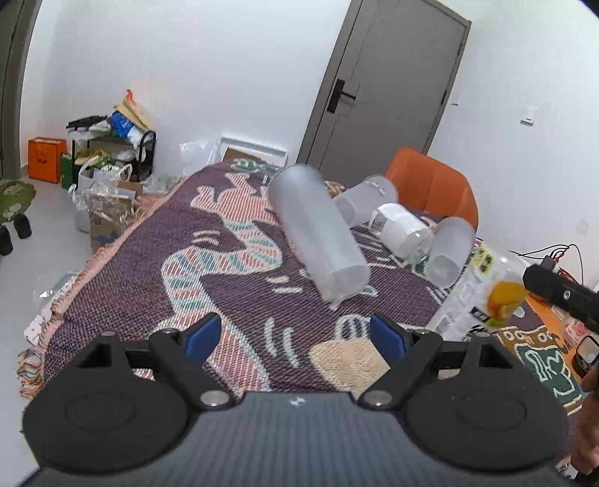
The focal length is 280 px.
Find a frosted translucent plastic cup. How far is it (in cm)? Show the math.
Position in the image: (315, 227)
Endpoints: (293, 246), (343, 219)
Apparent size = sqrt((343 - 293)^2 + (246 - 219)^2) = 57 px
Actual size: about 6.4 cm
Depth = focal length * actual size / apparent size = 280 * 6.4 / 57 = 31.4 cm
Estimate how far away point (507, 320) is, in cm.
17.8
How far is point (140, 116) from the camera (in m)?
1.42
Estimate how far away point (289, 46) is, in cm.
138.4
